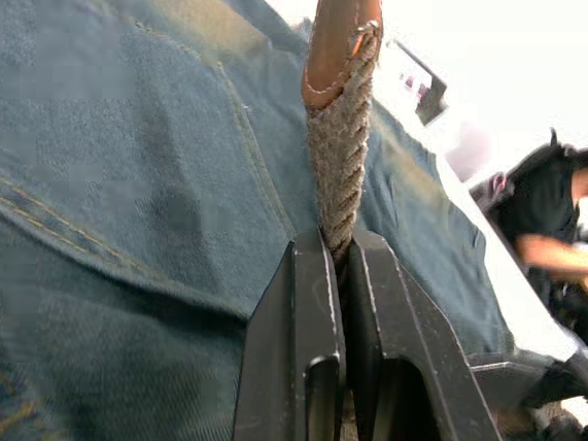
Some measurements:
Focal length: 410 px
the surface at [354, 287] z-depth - 7.2 centimeters.
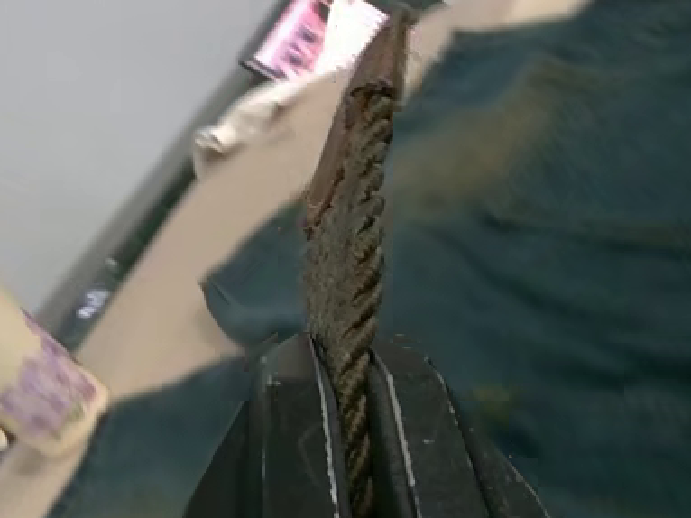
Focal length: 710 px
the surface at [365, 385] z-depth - 7.6 centimeters.
